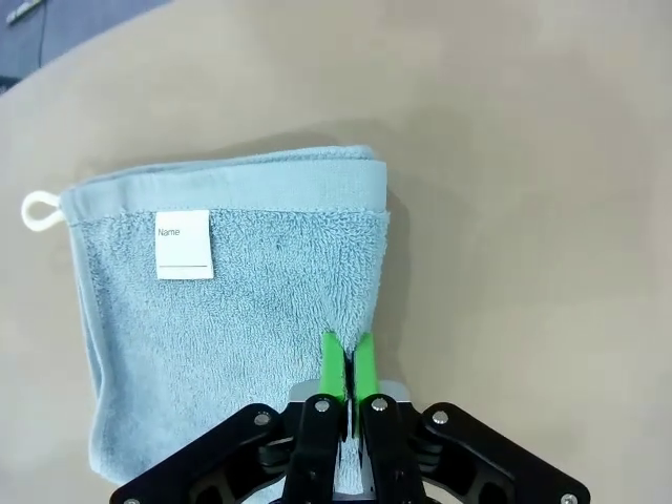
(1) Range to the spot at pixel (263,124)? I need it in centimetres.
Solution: 17.6 centimetres
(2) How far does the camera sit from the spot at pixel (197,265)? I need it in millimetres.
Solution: 157 millimetres
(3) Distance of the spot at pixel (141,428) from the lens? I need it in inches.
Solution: 6.8 inches
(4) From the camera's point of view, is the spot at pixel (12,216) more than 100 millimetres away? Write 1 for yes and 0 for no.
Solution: 1
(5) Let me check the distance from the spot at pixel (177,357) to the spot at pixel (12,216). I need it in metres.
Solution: 0.183 metres
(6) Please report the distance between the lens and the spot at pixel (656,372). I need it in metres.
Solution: 0.163 metres
